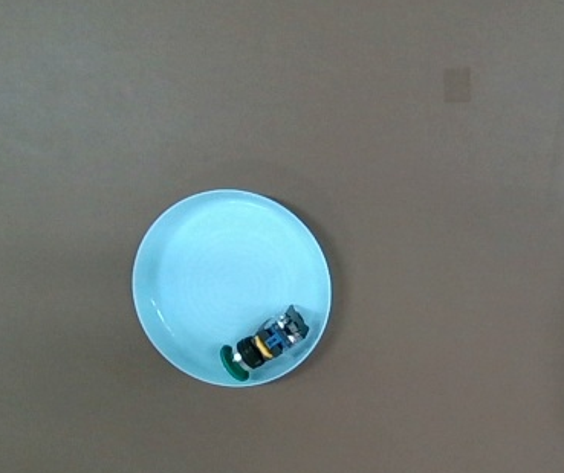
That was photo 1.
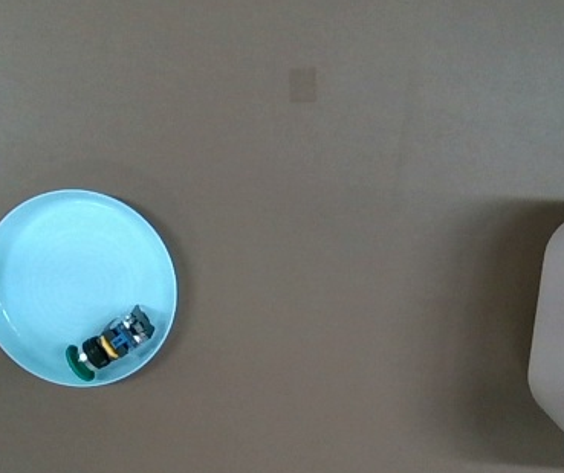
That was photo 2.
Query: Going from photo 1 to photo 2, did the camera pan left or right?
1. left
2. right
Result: 2. right
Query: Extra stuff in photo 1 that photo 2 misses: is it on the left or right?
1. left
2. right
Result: 1. left
